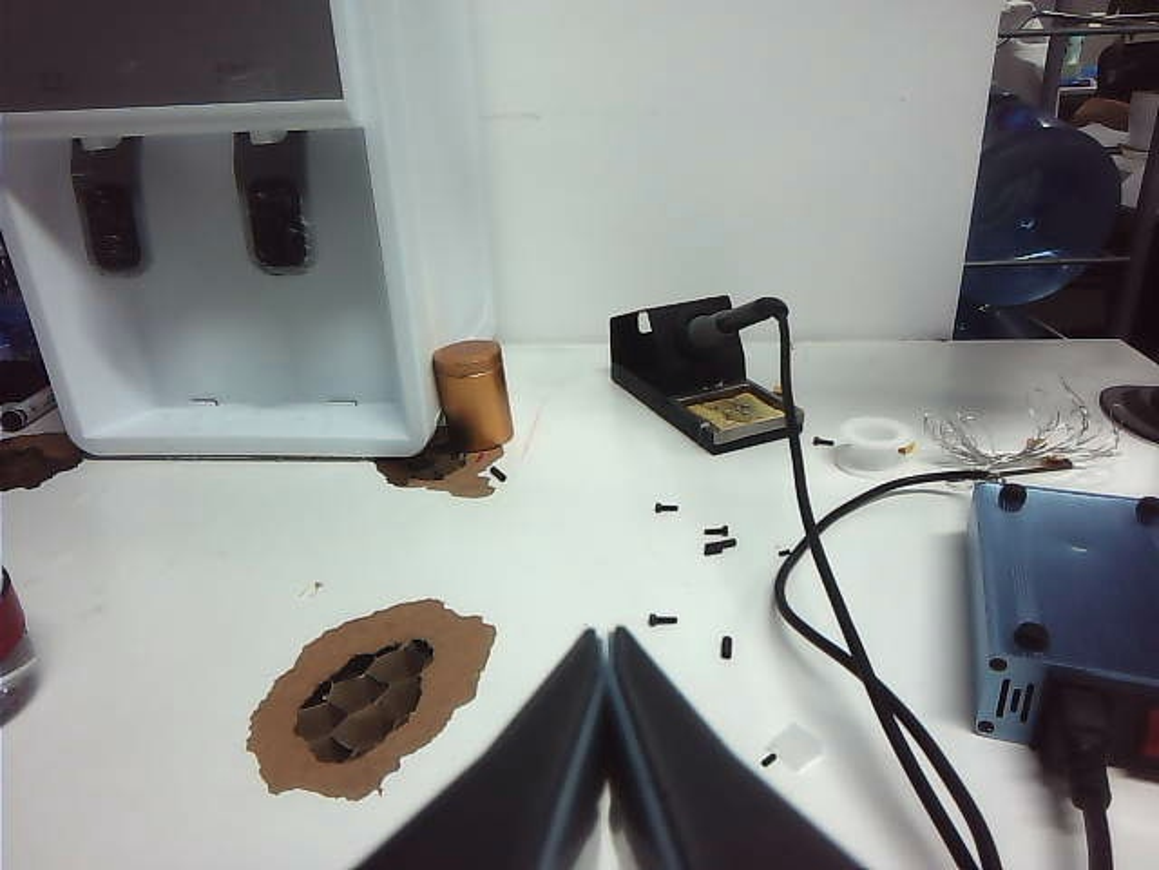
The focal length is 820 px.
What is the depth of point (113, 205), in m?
0.509
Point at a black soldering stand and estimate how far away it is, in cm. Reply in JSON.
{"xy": [699, 379], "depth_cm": 61.6}
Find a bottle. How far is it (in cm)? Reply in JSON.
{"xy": [13, 642], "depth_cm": 35.1}
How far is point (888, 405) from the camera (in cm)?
61.5
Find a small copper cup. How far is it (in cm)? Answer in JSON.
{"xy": [475, 394], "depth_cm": 56.2}
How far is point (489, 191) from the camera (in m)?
0.714
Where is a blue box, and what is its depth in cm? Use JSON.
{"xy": [1069, 608], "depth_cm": 33.7}
